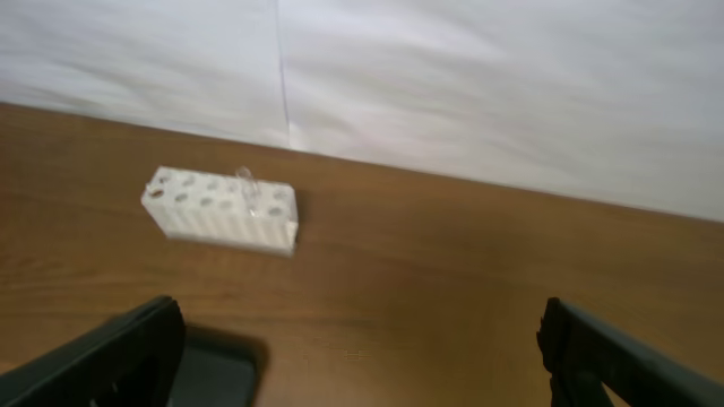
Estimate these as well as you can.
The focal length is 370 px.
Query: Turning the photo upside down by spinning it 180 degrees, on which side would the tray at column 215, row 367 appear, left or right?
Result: Right
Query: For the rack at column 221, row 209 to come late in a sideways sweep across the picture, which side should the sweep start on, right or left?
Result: Right
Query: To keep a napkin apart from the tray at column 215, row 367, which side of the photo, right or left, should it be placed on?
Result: Right
